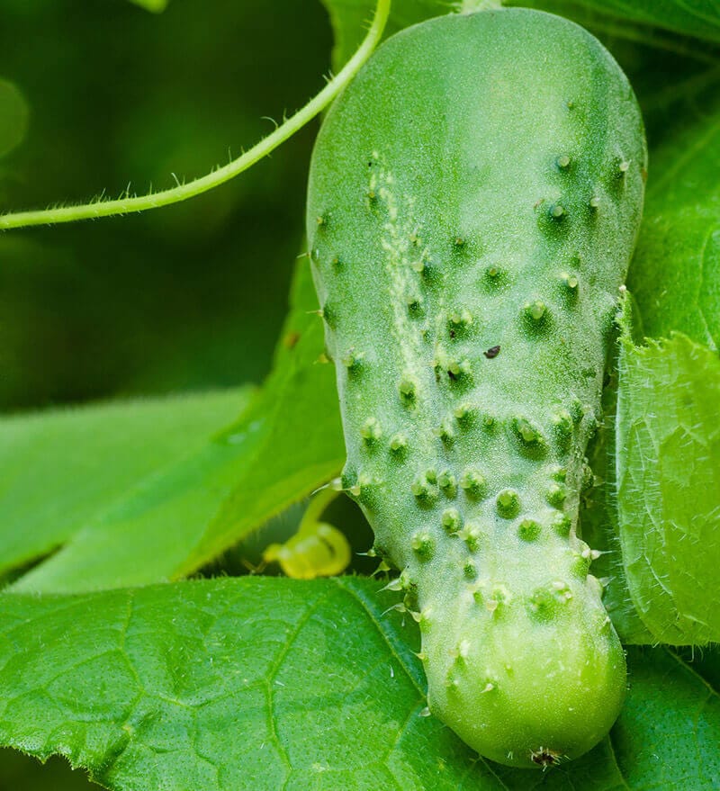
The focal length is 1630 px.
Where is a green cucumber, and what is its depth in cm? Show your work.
Pixel: (485, 349)
Endpoints: (463, 14), (512, 765)
Size in pixels = √((512 - 463)² + (765 - 14)²) = 753 px
Physical size ≈ 9.3 cm
Distance from the camera = focal length · physical size / size in pixels = 1630 · 9.3 / 753 = 20.1 cm
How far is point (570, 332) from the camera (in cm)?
20.1
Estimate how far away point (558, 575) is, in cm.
18.9
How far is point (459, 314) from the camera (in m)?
0.200
